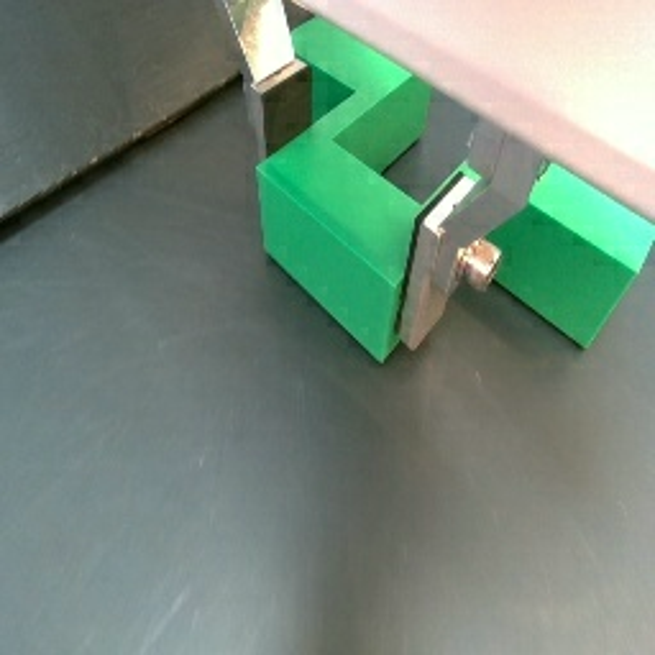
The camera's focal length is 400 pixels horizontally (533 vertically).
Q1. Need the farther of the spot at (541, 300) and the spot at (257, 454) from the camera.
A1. the spot at (541, 300)

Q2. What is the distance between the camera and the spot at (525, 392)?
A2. ~5.3 in

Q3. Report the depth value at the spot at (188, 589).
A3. ~4.2 in

